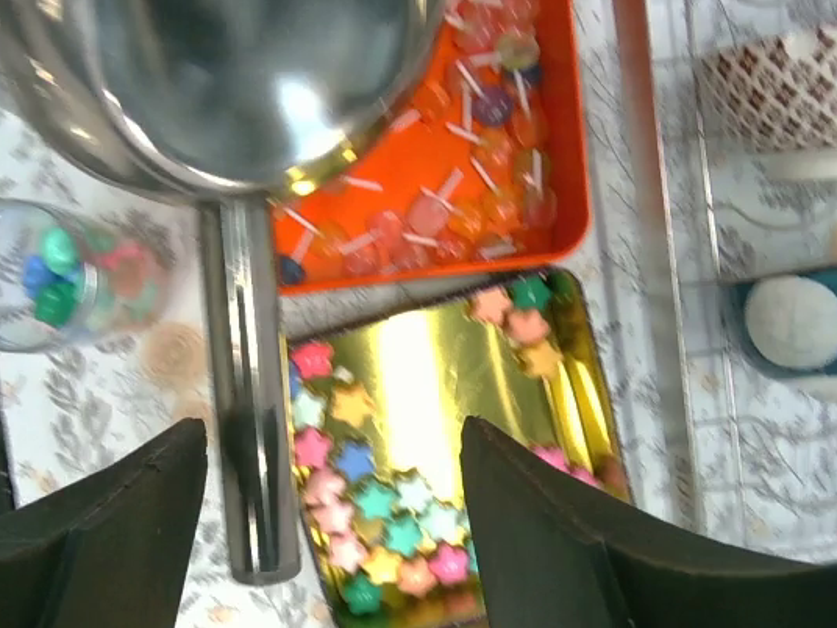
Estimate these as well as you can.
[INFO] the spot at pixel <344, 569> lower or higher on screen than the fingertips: lower
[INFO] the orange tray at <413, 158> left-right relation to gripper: right
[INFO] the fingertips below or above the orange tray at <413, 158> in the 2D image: below
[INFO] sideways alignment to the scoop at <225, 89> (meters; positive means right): -0.023
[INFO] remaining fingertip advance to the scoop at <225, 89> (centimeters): 4.6
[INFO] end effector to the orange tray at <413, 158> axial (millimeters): 230
